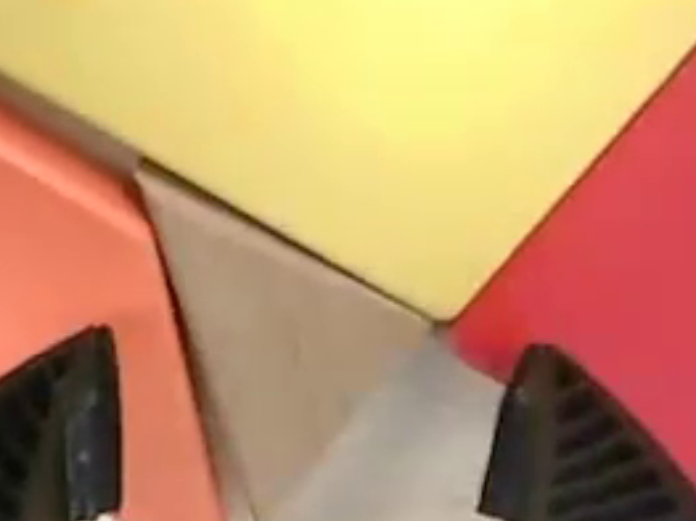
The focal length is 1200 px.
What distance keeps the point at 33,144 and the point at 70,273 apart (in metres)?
0.016

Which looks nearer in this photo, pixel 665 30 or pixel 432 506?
pixel 665 30

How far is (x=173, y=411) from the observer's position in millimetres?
142

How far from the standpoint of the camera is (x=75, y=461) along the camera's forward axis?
0.113m

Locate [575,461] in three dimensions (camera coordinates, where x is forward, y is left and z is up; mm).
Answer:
(112, -20, -18)

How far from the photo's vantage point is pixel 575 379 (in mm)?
124

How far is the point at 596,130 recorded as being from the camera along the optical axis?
12.8 centimetres

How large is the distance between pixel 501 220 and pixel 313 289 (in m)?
0.022

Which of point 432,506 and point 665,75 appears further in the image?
point 432,506

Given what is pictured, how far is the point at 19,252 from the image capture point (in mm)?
129

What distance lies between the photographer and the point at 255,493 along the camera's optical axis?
15.0 cm

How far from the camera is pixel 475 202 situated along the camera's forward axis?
0.132 metres

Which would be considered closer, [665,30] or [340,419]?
[665,30]

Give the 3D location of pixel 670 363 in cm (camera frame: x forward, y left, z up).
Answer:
(14.3, -3.6, -1.1)

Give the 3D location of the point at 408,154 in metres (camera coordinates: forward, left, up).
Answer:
(0.128, -0.006, 0.011)

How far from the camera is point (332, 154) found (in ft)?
0.417

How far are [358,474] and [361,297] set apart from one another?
3.1 cm

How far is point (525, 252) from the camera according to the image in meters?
0.135

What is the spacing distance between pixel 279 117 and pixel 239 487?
5.3 centimetres

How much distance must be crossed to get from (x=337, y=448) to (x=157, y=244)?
0.040 metres
